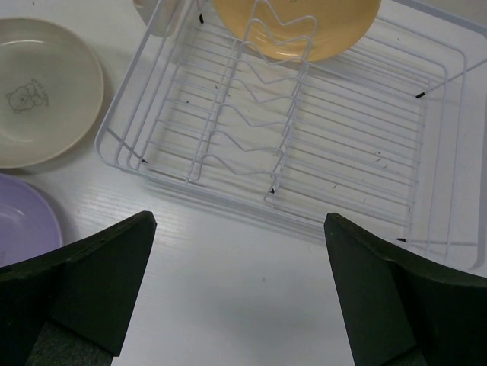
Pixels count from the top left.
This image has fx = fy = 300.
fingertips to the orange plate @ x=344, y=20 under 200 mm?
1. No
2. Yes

1

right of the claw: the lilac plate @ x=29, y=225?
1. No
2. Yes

1

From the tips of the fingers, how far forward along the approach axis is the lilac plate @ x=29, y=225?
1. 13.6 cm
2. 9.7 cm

2

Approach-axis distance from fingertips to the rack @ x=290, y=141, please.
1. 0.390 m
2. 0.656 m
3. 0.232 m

3

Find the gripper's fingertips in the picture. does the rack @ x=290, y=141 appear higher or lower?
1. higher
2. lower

1

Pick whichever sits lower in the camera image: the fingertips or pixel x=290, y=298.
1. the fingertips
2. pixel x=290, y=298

2

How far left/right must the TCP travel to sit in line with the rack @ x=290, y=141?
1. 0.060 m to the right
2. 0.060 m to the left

1

